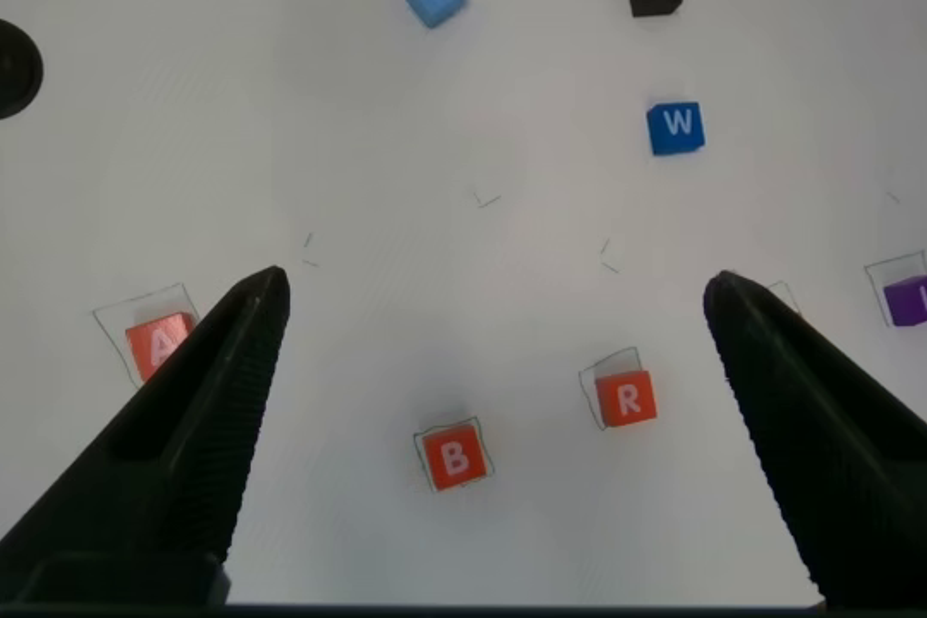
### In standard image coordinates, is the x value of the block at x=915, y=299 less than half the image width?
No

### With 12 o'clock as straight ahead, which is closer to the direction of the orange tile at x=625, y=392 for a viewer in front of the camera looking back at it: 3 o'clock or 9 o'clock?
9 o'clock

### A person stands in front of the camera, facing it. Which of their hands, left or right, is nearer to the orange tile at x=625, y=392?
Left

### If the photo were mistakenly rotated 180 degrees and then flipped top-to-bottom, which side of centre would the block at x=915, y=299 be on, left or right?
Left

